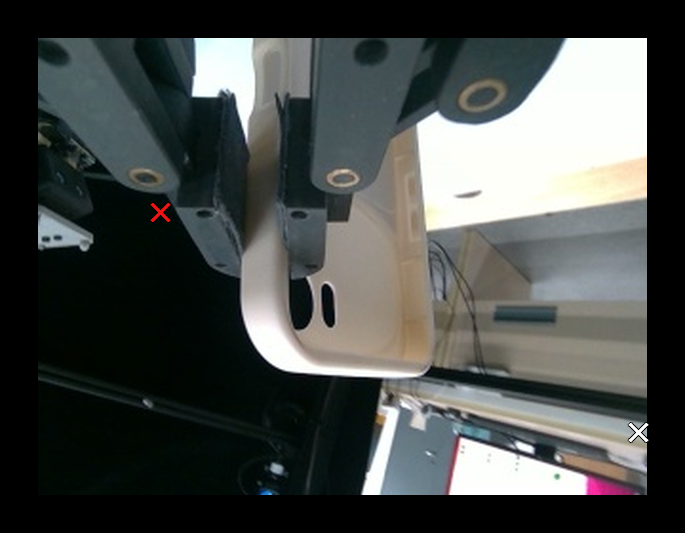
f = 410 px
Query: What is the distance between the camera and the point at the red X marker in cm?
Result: 121.9 cm
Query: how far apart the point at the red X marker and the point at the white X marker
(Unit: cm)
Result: 146.3 cm
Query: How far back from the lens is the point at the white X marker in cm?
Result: 114.1 cm
